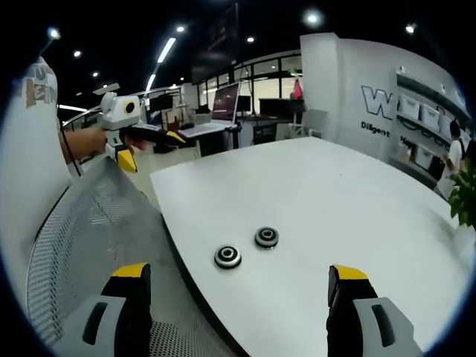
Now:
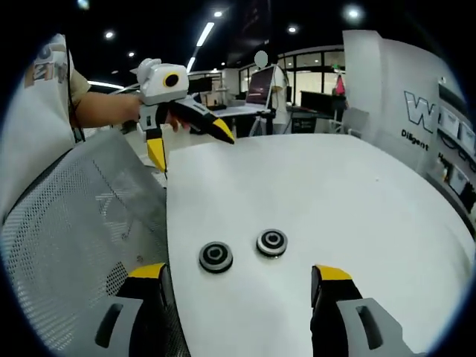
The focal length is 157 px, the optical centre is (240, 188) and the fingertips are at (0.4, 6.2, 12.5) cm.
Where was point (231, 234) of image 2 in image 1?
[232, 235]
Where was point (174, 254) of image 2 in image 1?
[189, 259]
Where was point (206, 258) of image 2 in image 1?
[221, 258]
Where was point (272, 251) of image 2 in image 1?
[268, 242]
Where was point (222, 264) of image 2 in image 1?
[235, 260]
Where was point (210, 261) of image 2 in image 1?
[225, 259]
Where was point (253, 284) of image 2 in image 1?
[262, 270]
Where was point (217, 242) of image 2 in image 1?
[226, 245]
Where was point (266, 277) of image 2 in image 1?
[270, 265]
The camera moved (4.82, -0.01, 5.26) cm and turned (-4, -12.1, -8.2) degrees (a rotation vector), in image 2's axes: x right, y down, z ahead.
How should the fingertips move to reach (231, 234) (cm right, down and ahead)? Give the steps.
Same point in image 1: (232, 235)
Lens distortion: small
Corrected for the turn = (232, 235) rotated by (4, 12.1, 8.2) degrees = (259, 224)
Disparity in x = 259 - 231 = 28 px
Pixels from centre = 259 - 240 = 19 px
Depth = (focal length * move right - pixels from centre * move ahead) / disparity = (157 * 4.82 - 19 * 5.26) / 28 = (756.74 - 99.94) / 28 = 656.8 / 28 = 23.5 cm
Right of the camera ≈ -1.3 cm
Down from the camera ≈ 7.1 cm
From the fingertips = (right, down, depth) - fingertips = (-1.3, 7.1, 23.5) - (0.4, 6.2, 12.5) = (-1.7, 0.9, 11.0) cm
Between the fingers? no
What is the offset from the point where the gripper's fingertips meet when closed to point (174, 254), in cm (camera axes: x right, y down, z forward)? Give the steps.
Same point in image 1: (189, 259)
Lens distortion: large, but it mostly cancels out here
Corrected for the turn = (189, 259) rotated by (4, 12.1, 8.2) degrees = (217, 238)
Disparity in x = 217 - 174 = 43 px
Pixels from centre = 217 - 240 = -23 px
Depth = (focal length * move right - pixels from centre * move ahead) / disparity = (157 * 4.82 - (-23) * 5.26) / 43 = (756.74 - (-120.98)) / 43 = 877.72 / 43 = 20.4 cm
Right of the camera ≈ -9.7 cm
Down from the camera ≈ 9.8 cm
From the fingertips = (right, down, depth) - fingertips = (-9.7, 9.8, 20.4) - (0.4, 6.2, 12.5) = (-10.1, 3.6, 7.9) cm
Between the fingers? no
